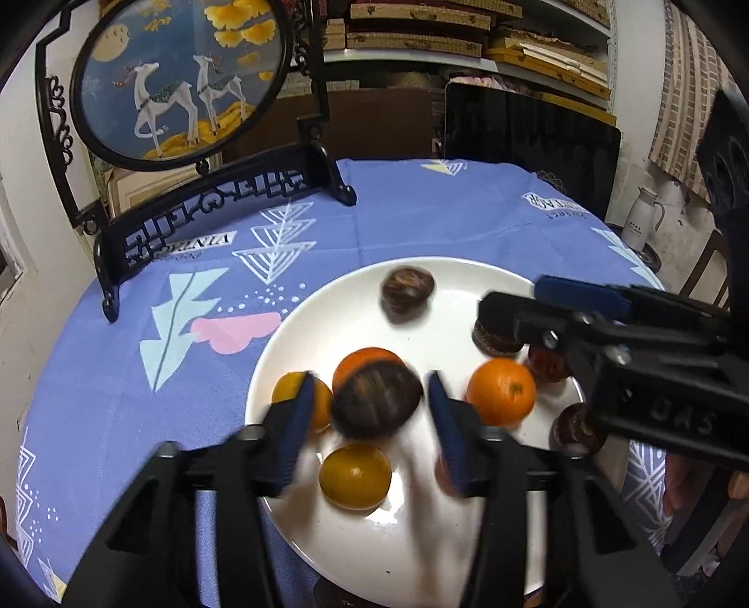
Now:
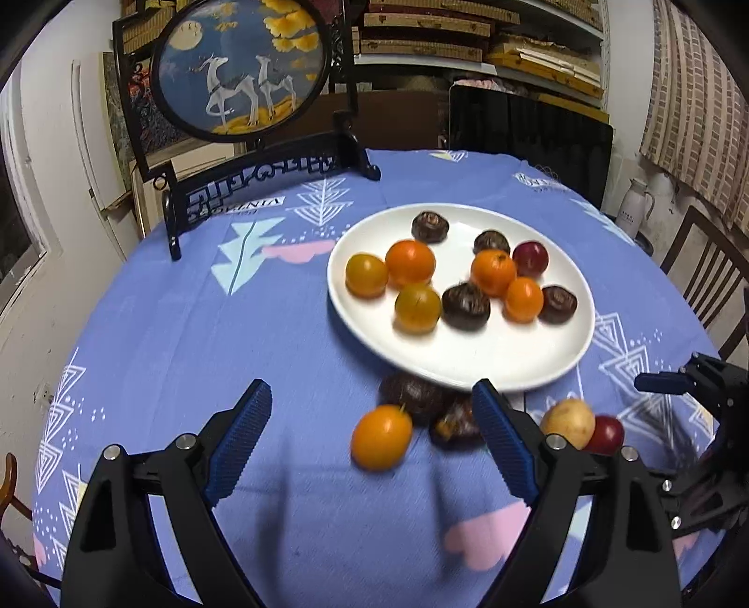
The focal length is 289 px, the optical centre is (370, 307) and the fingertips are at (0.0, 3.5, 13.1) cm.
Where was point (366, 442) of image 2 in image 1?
out of view
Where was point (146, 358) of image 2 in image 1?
[80, 461]
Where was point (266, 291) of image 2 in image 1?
[189, 394]
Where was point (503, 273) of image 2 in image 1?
[516, 411]
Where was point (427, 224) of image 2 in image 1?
[404, 290]
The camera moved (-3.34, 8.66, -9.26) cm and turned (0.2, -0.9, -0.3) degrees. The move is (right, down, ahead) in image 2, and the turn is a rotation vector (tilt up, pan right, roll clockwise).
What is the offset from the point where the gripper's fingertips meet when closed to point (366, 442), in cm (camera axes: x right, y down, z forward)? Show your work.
Same point in image 1: out of view, so can't triangulate
Estimated depth: about 14.7 cm
Right of the camera: about -0.3 cm
Down from the camera: about 7.5 cm
From the fingertips = (right, down, depth) - fingertips = (-0.3, 7.5, 14.7) - (0.0, 3.5, 13.1) = (-0.3, 4.0, 1.6) cm
Between the fingers? no
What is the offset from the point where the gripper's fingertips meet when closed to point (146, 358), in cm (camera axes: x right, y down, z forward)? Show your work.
Same point in image 1: (80, 461)
Lens distortion: too large to triangulate
Estimated depth: about 21.9 cm
Right of the camera: about -22.3 cm
Down from the camera: about 5.1 cm
From the fingertips = (right, down, depth) - fingertips = (-22.3, 5.1, 21.9) - (0.0, 3.5, 13.1) = (-22.3, 1.6, 8.8) cm
Between the fingers? no
